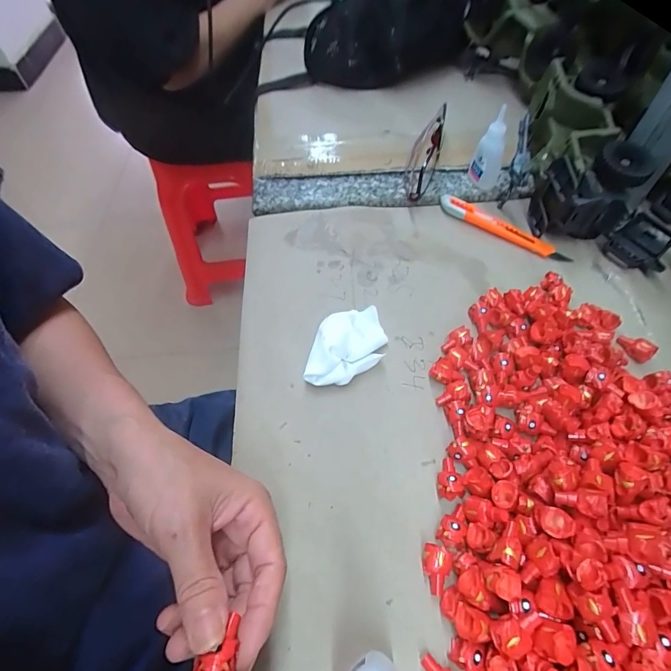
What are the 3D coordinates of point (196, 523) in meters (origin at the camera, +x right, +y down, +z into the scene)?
(-0.068, 0.092, 0.199)

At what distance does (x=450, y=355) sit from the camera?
311 mm

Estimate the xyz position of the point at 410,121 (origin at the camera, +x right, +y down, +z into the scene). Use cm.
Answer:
(9.0, -25.6, 47.5)

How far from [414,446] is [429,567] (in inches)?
2.95

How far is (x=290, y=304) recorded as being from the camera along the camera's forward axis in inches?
14.01

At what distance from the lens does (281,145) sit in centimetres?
47.4

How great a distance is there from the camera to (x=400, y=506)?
262mm

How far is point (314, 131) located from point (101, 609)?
0.491m

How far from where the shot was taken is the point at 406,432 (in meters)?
0.290

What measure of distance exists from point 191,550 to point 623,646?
8.24 inches

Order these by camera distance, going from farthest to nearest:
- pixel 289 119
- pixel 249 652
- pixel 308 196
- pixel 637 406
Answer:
pixel 289 119, pixel 308 196, pixel 637 406, pixel 249 652

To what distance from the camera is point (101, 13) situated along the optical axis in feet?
2.092

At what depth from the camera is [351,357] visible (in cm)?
31.2

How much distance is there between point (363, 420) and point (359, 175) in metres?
0.275

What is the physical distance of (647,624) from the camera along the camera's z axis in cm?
19.0

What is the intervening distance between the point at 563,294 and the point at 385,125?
0.968ft

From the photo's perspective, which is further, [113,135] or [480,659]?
[113,135]

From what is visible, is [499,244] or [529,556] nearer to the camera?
[529,556]

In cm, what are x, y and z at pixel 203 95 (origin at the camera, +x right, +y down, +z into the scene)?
(-21.8, -39.8, 66.3)

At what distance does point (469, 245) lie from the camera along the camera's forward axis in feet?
1.271

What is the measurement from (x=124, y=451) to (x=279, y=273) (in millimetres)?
206

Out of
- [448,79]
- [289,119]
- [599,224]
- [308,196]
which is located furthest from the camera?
[448,79]
